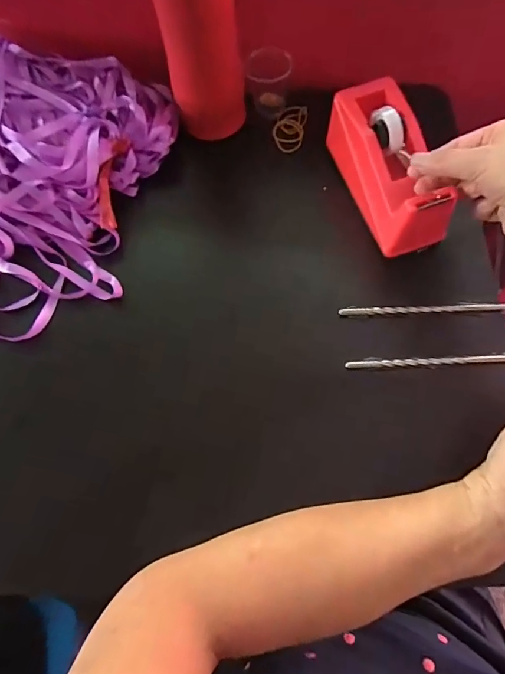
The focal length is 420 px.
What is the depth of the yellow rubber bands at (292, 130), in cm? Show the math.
Edge pixels: (294, 106), (284, 153)
True span ≈ 5.3 cm
Span in pixels = √((294 − 284)² + (153 − 106)²) = 48 px
Depth = focal length × true span ÷ span in pixels = 420 × 5.3 ÷ 48 = 46.4 cm
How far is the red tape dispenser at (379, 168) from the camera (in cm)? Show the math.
Edge pixels: (349, 87), (431, 245)
True span ≈ 16.2 cm
Span in pixels = √((431 − 349)² + (245 − 87)²) = 178 px
Depth = focal length × true span ÷ span in pixels = 420 × 16.2 ÷ 178 = 38.2 cm
